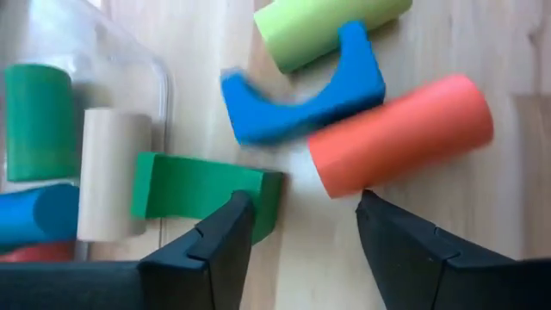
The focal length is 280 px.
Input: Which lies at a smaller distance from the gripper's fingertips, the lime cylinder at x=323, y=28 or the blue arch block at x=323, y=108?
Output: blue arch block
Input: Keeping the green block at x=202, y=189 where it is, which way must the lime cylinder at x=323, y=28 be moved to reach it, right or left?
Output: left
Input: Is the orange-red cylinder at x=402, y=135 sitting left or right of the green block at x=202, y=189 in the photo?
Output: right
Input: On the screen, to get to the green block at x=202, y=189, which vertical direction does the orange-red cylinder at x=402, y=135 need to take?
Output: down
